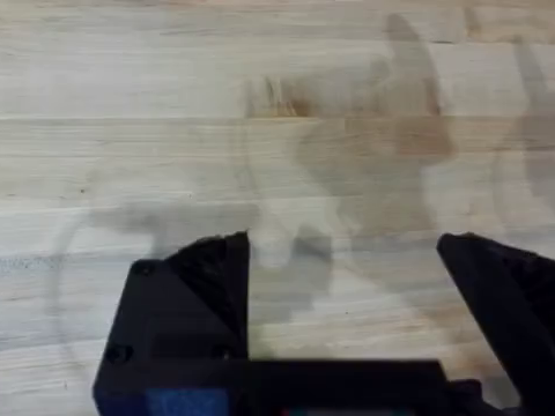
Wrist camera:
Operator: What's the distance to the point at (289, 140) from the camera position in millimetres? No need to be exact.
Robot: 478 millimetres
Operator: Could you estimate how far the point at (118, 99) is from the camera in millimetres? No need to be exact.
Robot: 435 millimetres
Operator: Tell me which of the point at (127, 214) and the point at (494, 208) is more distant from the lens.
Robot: The point at (494, 208)
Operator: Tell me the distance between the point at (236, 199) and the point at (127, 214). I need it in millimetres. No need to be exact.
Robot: 117 millimetres
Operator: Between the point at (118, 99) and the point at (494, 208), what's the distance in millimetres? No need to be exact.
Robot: 460 millimetres
